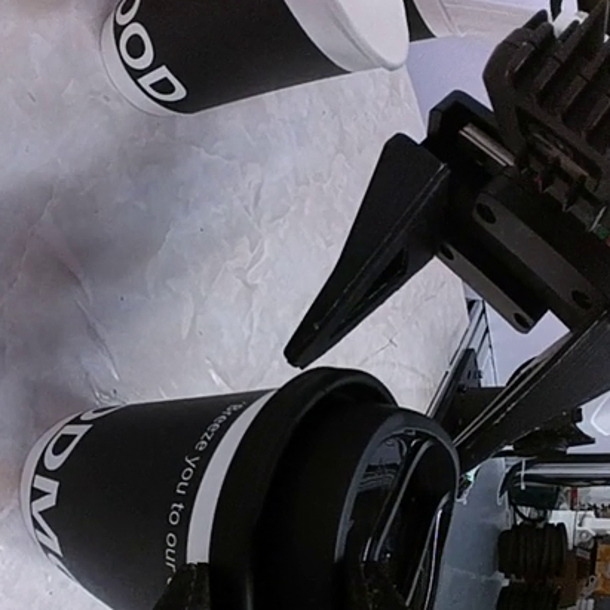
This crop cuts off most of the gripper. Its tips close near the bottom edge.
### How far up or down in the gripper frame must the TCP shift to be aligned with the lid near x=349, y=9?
Up: 4.5 in.

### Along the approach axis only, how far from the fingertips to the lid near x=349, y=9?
4.3 in.

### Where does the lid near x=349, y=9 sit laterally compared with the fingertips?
Right: 1.0 in.

